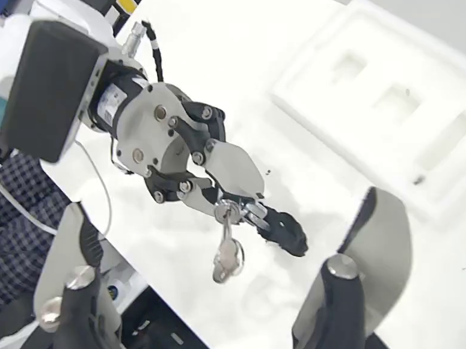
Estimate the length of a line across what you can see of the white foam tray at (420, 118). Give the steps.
Actual size: about 21.7 cm
Opposite edges: (356, 167), (448, 47)
Size in pixels = sqrt((448 - 356)^2 + (167 - 47)^2) = 151 px
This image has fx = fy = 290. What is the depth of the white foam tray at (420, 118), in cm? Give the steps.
Depth = focal length * actual size / size in pixels = 290 * 21.7 / 151 = 41.7 cm
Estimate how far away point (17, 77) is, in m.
0.135
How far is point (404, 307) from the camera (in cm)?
39.7
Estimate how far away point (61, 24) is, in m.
0.140
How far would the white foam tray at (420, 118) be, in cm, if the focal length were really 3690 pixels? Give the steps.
Depth = focal length * actual size / size in pixels = 3690 * 21.7 / 151 = 530.3 cm
